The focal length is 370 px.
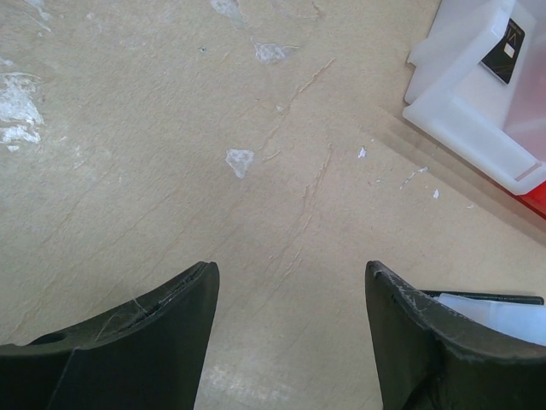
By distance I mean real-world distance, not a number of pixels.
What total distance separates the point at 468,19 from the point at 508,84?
0.120 meters

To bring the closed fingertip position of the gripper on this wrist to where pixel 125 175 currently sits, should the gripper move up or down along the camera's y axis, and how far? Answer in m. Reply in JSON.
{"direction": "up", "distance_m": 0.042}

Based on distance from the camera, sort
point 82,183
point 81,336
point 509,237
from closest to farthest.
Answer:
point 81,336
point 82,183
point 509,237

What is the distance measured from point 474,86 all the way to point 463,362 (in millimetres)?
285

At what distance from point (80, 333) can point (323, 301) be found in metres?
0.176

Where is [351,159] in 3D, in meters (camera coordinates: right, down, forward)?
(0.053, -0.031, 0.243)

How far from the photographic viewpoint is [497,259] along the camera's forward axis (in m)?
0.287

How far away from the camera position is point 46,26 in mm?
189

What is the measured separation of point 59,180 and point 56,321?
0.069 metres

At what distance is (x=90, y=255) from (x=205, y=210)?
2.41 inches

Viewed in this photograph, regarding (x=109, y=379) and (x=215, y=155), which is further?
(x=215, y=155)

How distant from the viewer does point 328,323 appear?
0.774 ft

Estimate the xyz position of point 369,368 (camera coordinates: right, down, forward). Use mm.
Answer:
(67, 113, 246)

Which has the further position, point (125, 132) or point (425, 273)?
point (425, 273)

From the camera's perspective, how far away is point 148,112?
20.3cm

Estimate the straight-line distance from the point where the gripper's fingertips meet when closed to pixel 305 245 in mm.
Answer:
85

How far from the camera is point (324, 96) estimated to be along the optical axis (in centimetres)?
23.7

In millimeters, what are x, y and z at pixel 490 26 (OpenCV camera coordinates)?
(116, -95, 183)

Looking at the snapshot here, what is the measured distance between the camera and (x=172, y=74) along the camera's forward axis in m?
0.208

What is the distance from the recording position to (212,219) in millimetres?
213

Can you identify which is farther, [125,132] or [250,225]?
[250,225]

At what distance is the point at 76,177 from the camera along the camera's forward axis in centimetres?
19.2

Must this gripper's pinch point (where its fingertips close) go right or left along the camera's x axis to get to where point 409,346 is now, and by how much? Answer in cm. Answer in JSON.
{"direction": "right", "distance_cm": 2.5}

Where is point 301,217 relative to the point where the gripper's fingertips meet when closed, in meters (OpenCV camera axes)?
(0.011, -0.019, 0.083)

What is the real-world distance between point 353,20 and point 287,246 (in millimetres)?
159

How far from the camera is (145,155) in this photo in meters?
0.202

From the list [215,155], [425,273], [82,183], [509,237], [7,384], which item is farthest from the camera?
[509,237]
